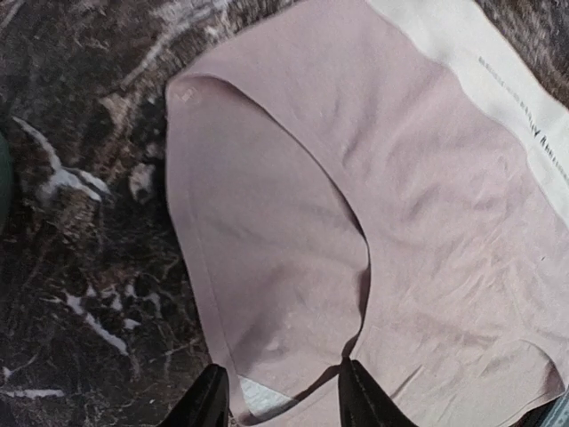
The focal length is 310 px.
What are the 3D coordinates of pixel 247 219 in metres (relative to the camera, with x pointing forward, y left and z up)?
(0.125, 0.012, -0.002)

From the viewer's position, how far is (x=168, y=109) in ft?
0.389

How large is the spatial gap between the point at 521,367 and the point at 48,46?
361 mm

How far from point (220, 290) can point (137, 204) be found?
50mm

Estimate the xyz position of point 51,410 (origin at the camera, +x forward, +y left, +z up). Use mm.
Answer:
(114, 128, -111)

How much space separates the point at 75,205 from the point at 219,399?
10.0 cm

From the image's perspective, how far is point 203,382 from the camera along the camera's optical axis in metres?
0.076

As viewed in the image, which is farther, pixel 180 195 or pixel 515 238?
pixel 515 238

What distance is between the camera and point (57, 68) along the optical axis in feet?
0.360

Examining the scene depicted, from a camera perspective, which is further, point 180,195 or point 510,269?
point 510,269

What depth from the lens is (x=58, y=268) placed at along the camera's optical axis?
114 millimetres

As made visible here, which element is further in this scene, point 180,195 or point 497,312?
point 497,312

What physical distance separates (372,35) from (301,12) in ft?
0.122

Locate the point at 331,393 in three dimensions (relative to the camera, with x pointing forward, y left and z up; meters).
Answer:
(0.134, -0.027, -0.090)

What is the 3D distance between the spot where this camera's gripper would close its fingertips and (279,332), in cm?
3.7

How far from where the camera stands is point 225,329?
126 millimetres

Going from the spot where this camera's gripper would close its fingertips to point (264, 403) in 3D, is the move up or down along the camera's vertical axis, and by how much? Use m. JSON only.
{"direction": "down", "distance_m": 0.038}

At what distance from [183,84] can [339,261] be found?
102 mm

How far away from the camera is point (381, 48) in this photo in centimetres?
13.0

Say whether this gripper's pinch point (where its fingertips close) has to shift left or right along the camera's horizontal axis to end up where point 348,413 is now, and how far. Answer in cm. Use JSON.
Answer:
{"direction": "right", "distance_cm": 2.0}

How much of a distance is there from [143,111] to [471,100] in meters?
0.168

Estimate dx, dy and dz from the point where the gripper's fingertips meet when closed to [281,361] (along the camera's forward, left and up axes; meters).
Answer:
(0.037, 0.000, -0.014)

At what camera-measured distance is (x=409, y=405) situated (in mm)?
141

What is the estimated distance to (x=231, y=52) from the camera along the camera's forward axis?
12.1 cm

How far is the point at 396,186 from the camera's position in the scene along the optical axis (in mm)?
132
